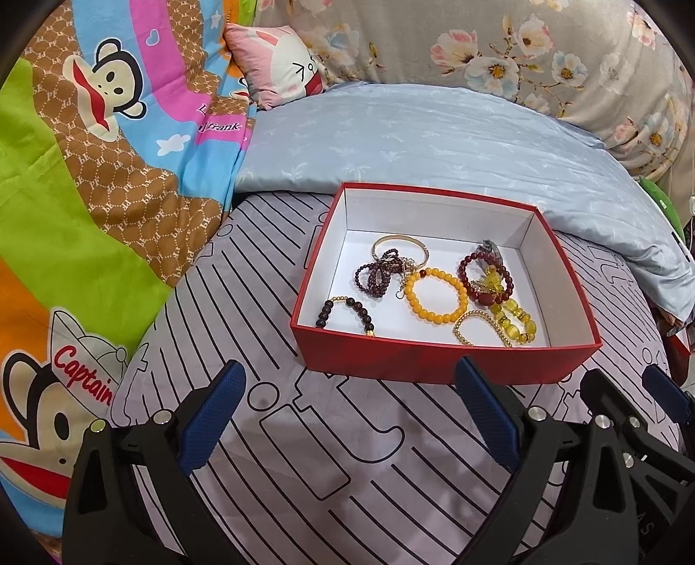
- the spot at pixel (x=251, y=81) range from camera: 61 cm.
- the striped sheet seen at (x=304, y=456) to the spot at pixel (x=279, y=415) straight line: 4 cm.
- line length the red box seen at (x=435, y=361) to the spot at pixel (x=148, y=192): 40 cm.
